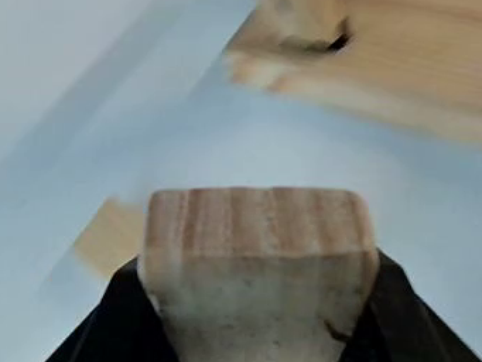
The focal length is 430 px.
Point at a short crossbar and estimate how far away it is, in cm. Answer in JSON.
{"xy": [257, 277], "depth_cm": 6.2}
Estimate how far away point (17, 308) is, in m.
0.223
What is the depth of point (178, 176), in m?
0.240
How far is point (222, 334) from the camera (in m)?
0.071
